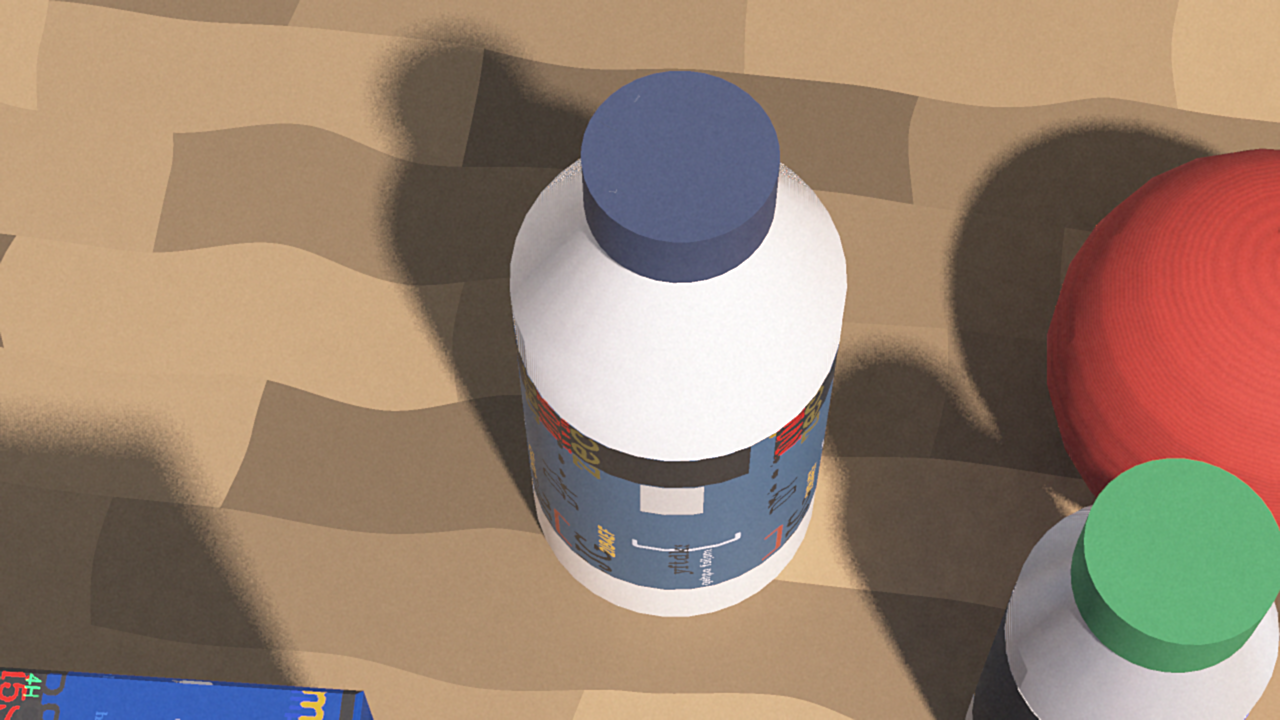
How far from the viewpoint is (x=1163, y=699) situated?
0.372 meters

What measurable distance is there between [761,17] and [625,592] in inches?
5.50

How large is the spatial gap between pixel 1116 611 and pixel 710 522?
0.289ft

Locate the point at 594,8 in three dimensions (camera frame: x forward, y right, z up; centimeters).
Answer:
(52.5, -1.0, 7.7)

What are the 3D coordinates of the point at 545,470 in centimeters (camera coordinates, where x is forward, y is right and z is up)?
(43.2, -1.7, -2.0)

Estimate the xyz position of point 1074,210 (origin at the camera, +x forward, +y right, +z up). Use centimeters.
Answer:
(50.3, 9.1, 3.1)

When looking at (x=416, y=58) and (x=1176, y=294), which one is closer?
(x=1176, y=294)

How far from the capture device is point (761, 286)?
0.375m

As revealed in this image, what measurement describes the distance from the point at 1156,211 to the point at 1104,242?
1.1 cm

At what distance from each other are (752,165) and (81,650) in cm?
18.1

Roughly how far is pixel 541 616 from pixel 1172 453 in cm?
12.5

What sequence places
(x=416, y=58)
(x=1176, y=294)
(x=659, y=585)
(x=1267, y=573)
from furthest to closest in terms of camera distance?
(x=416, y=58), (x=659, y=585), (x=1176, y=294), (x=1267, y=573)

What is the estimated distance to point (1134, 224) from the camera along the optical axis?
43.2 cm

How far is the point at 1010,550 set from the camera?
46.9cm

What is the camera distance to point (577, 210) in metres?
0.379

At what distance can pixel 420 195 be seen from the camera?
505 millimetres

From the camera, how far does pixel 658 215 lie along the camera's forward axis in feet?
1.172

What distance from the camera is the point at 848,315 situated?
0.492 meters

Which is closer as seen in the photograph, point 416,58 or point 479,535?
point 479,535

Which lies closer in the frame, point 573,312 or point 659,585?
point 573,312

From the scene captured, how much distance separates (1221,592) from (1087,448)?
0.264 feet

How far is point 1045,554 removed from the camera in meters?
0.387

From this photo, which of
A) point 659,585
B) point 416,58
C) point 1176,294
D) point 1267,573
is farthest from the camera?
point 416,58
